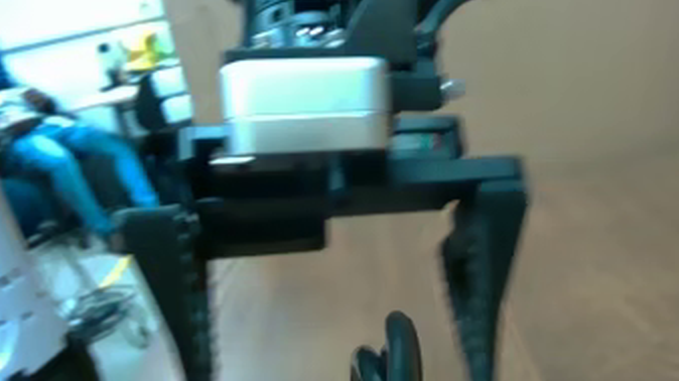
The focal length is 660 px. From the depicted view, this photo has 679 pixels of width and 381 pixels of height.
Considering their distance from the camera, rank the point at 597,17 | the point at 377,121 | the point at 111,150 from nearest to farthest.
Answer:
the point at 377,121
the point at 597,17
the point at 111,150

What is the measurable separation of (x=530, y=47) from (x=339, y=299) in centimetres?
47.1

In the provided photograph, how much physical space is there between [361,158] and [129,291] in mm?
2908

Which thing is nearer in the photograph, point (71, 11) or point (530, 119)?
point (530, 119)

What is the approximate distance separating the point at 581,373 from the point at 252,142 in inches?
19.35

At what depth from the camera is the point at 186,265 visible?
21.5 cm

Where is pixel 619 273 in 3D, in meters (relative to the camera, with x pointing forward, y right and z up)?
(0.697, 0.313, -0.092)

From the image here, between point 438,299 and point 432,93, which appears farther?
point 438,299

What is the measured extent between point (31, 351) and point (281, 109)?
371 millimetres

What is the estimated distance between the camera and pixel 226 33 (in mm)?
959

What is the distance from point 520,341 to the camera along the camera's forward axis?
626 millimetres

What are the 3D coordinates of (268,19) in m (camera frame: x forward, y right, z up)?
(0.261, -0.026, 0.066)

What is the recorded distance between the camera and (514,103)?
0.979m

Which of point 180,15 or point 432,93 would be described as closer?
point 432,93

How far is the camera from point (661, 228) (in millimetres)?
768

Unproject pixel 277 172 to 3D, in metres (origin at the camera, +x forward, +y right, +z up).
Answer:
(0.238, -0.021, 0.006)

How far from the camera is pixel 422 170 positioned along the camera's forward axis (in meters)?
0.228

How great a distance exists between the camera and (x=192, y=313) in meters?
0.216

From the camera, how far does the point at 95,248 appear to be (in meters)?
3.543

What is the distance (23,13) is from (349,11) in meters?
4.001

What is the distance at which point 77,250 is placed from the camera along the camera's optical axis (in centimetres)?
350.0

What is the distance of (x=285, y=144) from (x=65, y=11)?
4.005m

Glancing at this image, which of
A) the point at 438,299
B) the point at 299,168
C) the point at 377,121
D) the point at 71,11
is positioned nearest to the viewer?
the point at 377,121
